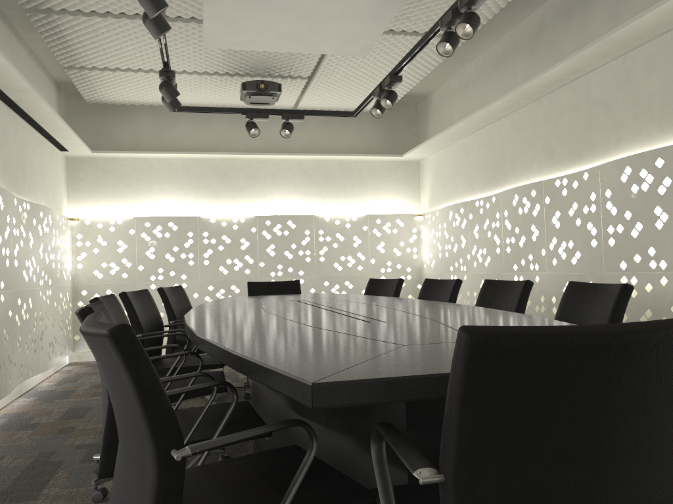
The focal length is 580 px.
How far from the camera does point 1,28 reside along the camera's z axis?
3959 millimetres

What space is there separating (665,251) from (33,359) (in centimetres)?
423

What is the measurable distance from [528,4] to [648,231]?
77.1 inches

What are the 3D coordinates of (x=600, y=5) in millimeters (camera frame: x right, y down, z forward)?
(1616, -1511, 3569)

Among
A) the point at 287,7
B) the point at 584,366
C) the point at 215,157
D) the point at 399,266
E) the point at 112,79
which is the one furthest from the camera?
the point at 399,266

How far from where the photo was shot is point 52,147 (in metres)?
5.25

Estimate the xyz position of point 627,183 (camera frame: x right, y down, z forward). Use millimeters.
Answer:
(1630, -385, 3266)

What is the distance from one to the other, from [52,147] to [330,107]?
2.67 m

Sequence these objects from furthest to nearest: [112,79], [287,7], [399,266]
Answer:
1. [399,266]
2. [112,79]
3. [287,7]

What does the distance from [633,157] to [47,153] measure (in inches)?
179

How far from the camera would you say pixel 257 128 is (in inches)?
177

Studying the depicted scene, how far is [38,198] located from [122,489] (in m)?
4.27

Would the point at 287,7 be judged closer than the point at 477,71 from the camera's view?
Yes

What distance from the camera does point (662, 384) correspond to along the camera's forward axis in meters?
0.79

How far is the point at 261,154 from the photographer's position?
5.95 m

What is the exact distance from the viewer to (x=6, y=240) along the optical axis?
377 cm

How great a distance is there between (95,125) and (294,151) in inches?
79.5

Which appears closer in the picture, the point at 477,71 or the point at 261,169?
the point at 477,71

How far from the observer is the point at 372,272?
6.27 m

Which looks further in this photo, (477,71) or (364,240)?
(364,240)

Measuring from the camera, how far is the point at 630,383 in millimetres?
766

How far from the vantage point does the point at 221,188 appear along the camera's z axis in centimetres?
609

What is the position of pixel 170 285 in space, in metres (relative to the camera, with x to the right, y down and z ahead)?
(-1.66, 0.33, 5.82)
